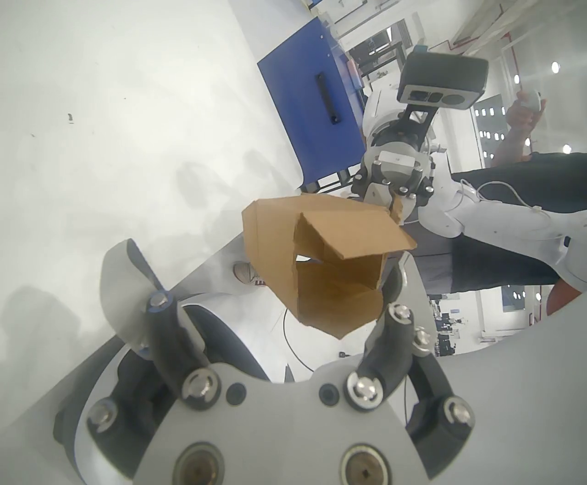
Prompt: Work out which of the spot at pixel (374, 47) and the spot at pixel (84, 144) is closer to the camera.
Response: spot at pixel (84, 144)

Prompt: Is the spot at pixel (140, 187) less than 60 cm out from the lens?
Response: yes

Prompt: What's the range from the camera to the spot at pixel (186, 59), in cm?
Response: 36.9

Prompt: Please tell me the depth of the spot at pixel (452, 282) as seen from the camera. Measure in cm.
Response: 69.2

